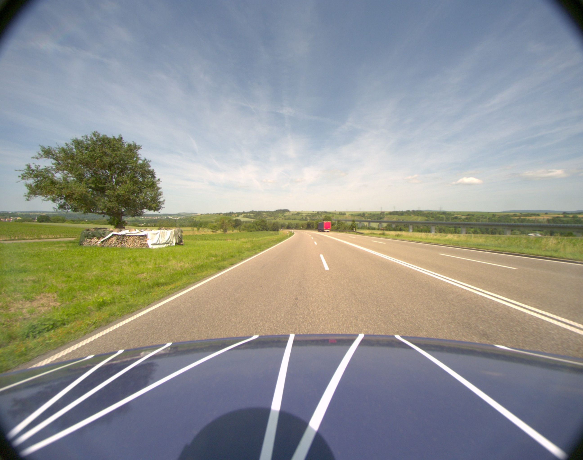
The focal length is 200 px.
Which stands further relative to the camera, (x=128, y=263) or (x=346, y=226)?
(x=346, y=226)

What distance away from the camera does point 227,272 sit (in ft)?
27.3

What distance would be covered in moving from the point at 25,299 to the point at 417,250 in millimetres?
18008

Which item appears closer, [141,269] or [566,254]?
[141,269]

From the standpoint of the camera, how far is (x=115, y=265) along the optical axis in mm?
9934

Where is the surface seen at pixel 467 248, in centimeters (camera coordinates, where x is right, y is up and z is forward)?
(1166, -111, 1363)

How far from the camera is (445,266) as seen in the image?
8369mm

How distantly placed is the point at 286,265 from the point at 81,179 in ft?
74.9

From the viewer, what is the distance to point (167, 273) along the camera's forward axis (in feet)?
28.1

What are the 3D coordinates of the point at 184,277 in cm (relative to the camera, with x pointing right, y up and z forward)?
(-388, -163, 731)

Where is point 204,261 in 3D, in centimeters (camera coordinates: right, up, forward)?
(-505, -165, 1174)

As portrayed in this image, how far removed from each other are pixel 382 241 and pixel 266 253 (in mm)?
15309

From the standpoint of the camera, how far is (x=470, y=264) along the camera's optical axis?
28.0 ft

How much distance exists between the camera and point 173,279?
7078 mm

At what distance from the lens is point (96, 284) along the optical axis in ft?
22.0

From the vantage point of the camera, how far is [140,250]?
53.6 feet

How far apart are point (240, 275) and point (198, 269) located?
2084mm

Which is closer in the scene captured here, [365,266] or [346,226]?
[365,266]

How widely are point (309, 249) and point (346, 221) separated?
6324cm

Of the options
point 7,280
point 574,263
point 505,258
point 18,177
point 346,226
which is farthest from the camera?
point 346,226

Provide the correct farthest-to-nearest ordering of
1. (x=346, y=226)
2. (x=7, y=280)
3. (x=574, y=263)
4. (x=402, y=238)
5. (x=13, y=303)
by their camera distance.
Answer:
(x=346, y=226)
(x=402, y=238)
(x=574, y=263)
(x=7, y=280)
(x=13, y=303)

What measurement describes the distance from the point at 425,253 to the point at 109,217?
1168 inches

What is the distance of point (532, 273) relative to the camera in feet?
23.0
